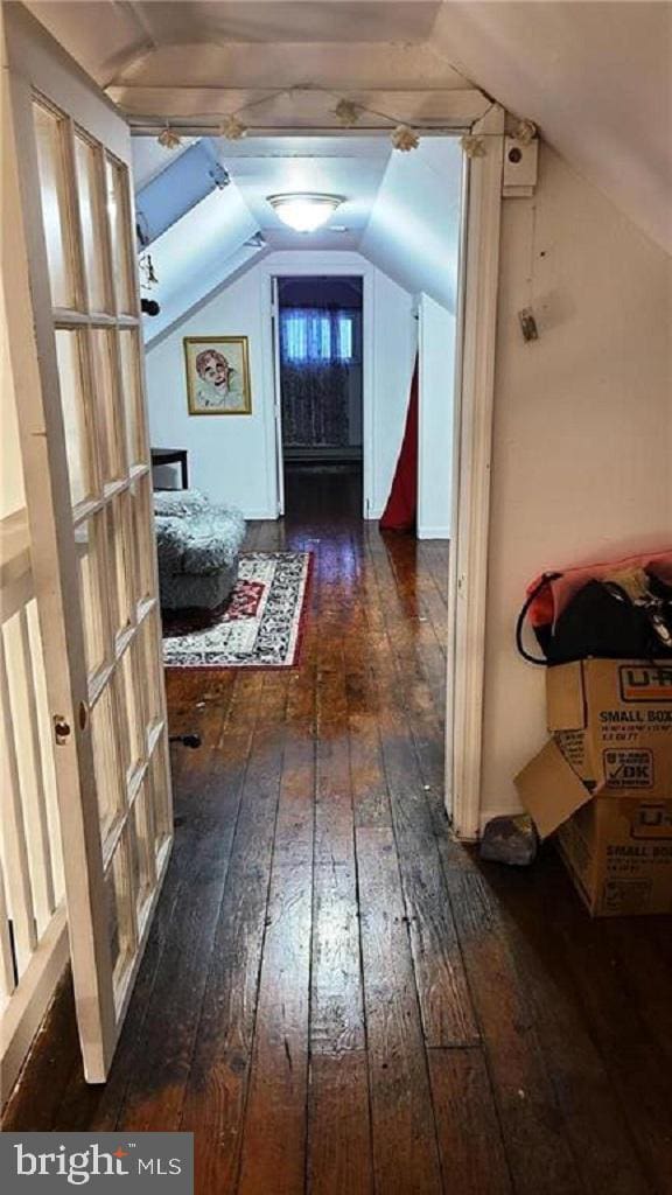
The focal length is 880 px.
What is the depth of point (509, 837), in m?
2.391
